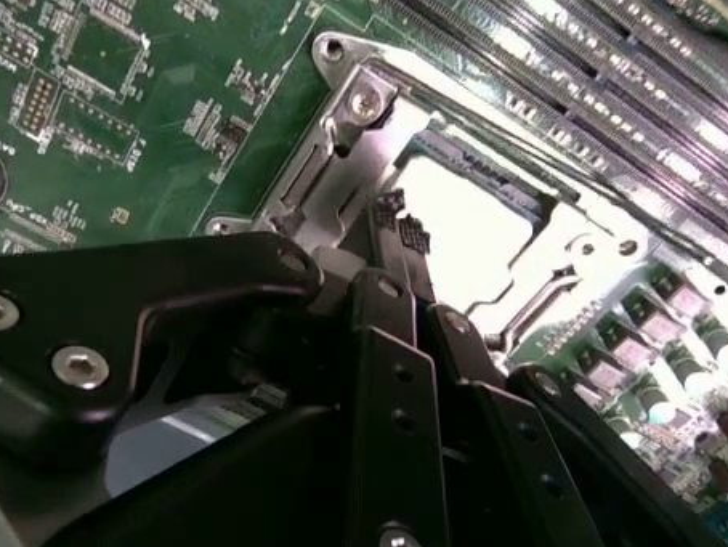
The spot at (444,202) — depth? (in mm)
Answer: About 160 mm.
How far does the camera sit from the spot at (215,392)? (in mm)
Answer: About 105 mm.
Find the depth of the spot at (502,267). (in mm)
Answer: About 169 mm.
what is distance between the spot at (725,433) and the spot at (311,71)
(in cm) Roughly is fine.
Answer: About 17 cm.
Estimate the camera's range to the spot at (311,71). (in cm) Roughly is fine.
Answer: About 15 cm.
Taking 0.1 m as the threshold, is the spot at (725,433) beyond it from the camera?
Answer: Yes.
